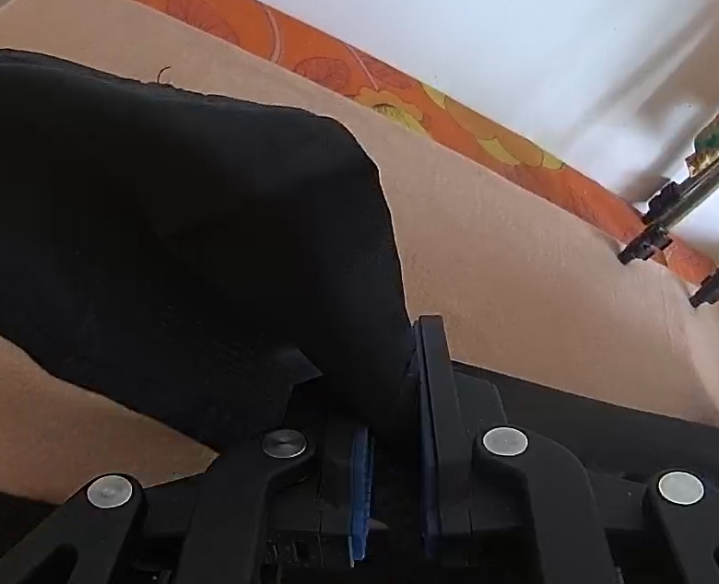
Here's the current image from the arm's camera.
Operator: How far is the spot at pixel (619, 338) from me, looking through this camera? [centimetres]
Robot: 39.9 centimetres.
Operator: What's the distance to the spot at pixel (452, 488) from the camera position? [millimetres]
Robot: 77 millimetres.
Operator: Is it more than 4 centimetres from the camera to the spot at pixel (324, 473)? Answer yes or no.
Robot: Yes.
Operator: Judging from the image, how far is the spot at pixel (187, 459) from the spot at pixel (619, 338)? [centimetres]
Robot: 31.9 centimetres.
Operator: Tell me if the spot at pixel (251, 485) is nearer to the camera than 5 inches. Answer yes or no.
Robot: Yes.
